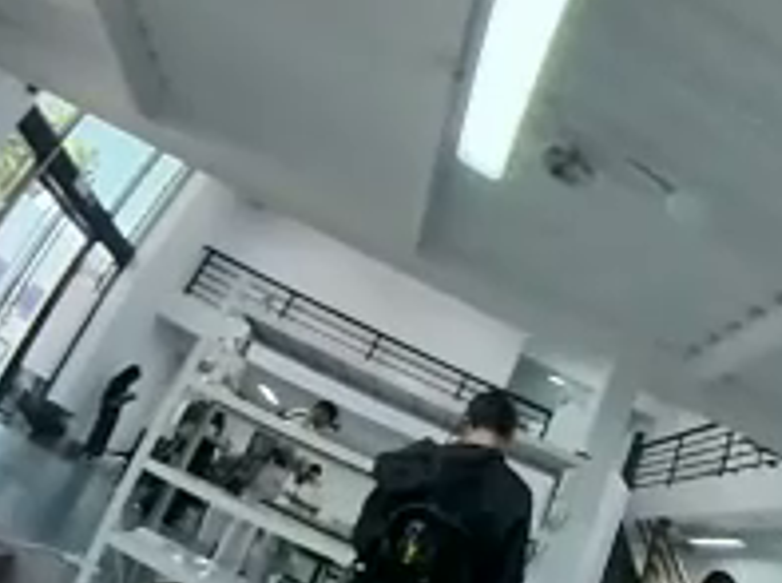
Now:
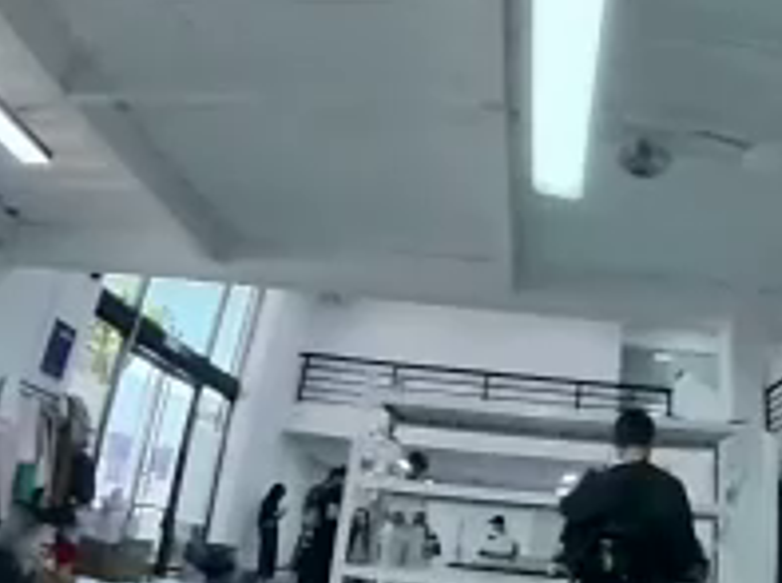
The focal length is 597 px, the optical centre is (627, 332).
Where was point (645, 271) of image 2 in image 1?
[545, 279]
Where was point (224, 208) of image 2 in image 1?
[168, 65]
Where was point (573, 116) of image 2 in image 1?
[512, 97]
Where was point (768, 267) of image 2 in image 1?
[666, 320]
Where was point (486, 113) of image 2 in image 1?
[436, 66]
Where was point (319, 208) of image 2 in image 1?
[258, 103]
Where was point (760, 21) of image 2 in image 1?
[723, 75]
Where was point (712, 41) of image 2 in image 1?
[673, 78]
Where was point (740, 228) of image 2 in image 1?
[649, 271]
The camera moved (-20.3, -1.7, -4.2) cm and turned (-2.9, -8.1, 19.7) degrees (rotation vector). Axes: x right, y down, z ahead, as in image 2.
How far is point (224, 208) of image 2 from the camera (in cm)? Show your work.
Same point in image 1: (168, 65)
Lens distortion: too large to triangulate
Depth by eye ≈ 313.9 cm
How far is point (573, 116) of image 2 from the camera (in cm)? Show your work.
Same point in image 1: (512, 97)
Lens distortion: too large to triangulate
Depth by eye ≈ 192.5 cm
